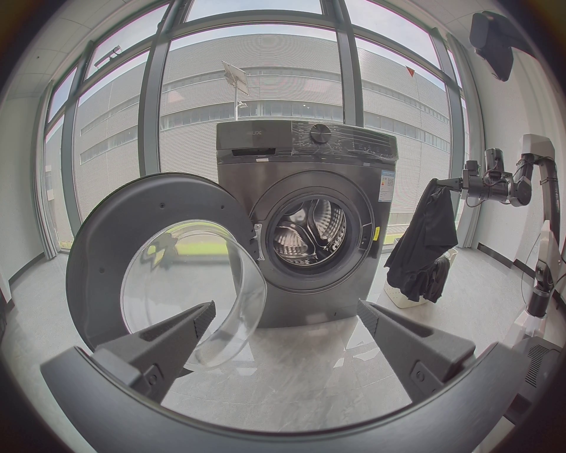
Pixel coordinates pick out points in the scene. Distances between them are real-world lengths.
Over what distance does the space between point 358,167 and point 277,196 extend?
0.27 meters

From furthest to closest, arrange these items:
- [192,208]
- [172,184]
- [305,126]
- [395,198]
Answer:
[395,198]
[305,126]
[192,208]
[172,184]

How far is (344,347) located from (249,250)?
0.60 meters

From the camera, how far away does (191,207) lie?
24.8 centimetres

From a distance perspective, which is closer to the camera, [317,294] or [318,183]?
[318,183]

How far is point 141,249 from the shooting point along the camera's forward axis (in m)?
0.17

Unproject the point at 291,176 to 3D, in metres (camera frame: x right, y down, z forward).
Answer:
(0.026, -0.142, 0.431)

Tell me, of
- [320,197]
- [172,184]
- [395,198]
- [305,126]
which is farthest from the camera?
[395,198]

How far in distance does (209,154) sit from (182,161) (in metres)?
0.23

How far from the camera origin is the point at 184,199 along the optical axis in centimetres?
23.2

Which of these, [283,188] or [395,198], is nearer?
[283,188]

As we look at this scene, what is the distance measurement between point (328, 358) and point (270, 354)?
0.24 m

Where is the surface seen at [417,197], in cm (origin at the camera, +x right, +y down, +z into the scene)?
(135.9, -28.9, 121.4)

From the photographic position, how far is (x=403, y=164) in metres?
1.09

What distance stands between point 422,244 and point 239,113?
121.0 centimetres

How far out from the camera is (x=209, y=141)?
37.12 inches

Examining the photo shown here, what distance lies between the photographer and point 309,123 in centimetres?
38.5

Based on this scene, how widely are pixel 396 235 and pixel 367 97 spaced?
1.28m

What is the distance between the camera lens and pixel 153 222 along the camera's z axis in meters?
0.19

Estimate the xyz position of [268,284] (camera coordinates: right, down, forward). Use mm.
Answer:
(-50, 217, 548)

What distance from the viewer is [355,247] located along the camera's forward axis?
537mm

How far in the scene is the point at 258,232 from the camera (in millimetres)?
484

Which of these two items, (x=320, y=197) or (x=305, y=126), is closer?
(x=305, y=126)
